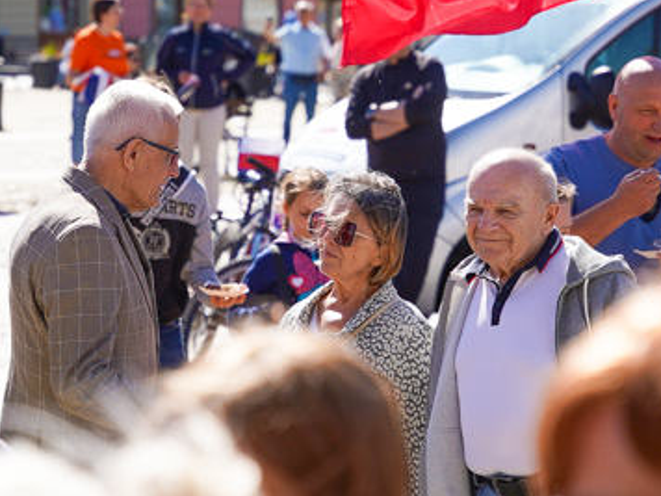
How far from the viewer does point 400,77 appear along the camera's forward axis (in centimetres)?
1033

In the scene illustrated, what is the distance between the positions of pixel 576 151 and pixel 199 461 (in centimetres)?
505

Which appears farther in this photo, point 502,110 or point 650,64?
point 502,110

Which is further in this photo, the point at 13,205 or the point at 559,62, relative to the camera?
the point at 13,205

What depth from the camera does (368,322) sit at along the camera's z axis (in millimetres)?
5720

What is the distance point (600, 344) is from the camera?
2.06 m

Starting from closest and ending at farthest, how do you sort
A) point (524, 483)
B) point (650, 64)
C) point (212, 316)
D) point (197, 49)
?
point (524, 483) < point (650, 64) < point (212, 316) < point (197, 49)

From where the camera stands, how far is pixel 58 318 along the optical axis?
535 centimetres

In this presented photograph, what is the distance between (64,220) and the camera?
5.38 metres

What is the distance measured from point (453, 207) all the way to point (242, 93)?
6930mm

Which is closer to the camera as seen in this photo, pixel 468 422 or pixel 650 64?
pixel 468 422

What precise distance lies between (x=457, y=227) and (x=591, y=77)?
1182 mm

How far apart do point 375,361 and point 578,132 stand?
5.78 m

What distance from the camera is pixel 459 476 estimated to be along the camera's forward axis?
5249 millimetres

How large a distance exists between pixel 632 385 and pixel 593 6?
32.6 feet

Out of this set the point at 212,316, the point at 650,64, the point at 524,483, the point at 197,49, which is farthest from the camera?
the point at 197,49

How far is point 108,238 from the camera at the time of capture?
539 centimetres

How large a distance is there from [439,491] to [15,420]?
1227mm

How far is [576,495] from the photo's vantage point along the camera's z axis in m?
2.06

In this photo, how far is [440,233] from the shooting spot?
10729 millimetres

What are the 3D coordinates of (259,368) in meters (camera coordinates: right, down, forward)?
(-0.09, 0.16, 2.54)

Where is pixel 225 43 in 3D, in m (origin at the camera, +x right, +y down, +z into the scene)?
(-0.92, -1.80, 17.07)

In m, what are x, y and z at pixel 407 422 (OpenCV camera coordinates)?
(0.23, 0.51, 5.61)
